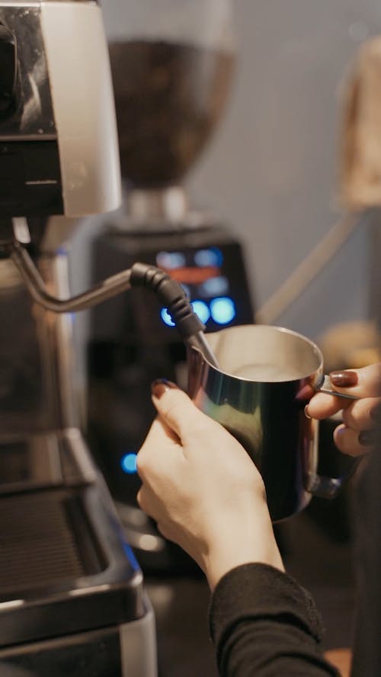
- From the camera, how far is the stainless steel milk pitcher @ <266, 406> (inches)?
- Maybe 26.1 in.
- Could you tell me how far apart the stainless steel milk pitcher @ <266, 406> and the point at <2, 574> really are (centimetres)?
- It comes to 24.1 cm.
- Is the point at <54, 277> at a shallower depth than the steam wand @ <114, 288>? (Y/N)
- N
